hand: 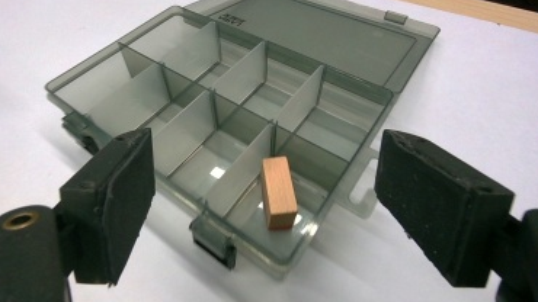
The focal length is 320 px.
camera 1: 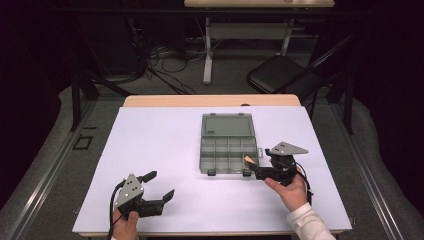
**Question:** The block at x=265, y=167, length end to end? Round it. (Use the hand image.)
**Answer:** At full length, the block at x=265, y=167 measures close to 4 centimetres.

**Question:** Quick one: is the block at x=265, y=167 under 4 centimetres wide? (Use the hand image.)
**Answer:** yes

